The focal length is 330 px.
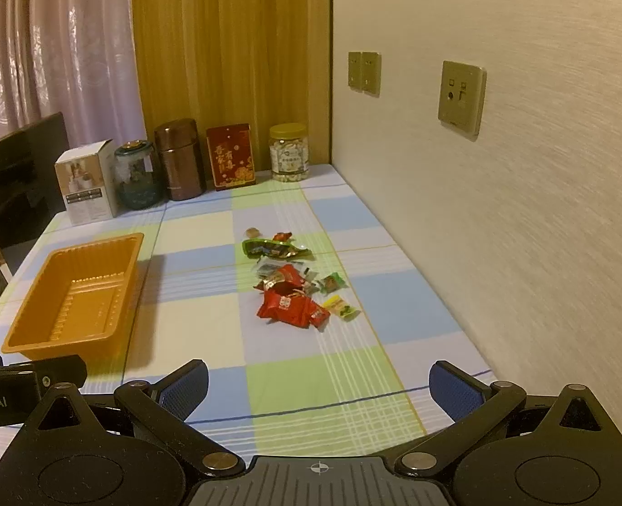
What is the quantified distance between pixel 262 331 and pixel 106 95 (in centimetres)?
163.5

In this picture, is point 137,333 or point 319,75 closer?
point 137,333

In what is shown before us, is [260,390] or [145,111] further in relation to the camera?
[145,111]

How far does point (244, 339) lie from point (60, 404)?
0.38 metres

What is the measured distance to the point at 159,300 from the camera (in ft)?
1.66

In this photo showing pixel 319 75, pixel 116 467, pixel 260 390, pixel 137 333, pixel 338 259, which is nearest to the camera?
pixel 116 467

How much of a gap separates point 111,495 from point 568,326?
0.35 meters

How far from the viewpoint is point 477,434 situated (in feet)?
0.20

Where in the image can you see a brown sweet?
[253,232]

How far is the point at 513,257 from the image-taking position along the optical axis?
1.075 ft

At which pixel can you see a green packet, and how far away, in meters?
(275, 247), 0.579 meters

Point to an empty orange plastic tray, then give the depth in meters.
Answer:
(80,304), 0.502 meters

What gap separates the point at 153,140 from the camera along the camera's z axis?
81.0cm

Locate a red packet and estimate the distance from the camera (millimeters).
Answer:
(291, 308), 454 millimeters

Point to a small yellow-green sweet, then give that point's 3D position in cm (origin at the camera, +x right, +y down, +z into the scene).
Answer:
(340,308), at (4.2, 7.7, 46.7)

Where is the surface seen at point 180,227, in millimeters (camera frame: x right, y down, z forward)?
(-287, -60, 709)

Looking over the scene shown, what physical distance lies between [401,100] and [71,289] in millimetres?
690

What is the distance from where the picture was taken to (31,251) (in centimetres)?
65.5

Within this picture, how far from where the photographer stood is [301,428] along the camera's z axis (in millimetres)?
327

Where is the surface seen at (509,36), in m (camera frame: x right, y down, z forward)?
(0.202, -0.232, 0.255)

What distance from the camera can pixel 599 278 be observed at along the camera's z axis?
21.2cm

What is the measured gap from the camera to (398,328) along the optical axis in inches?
17.53
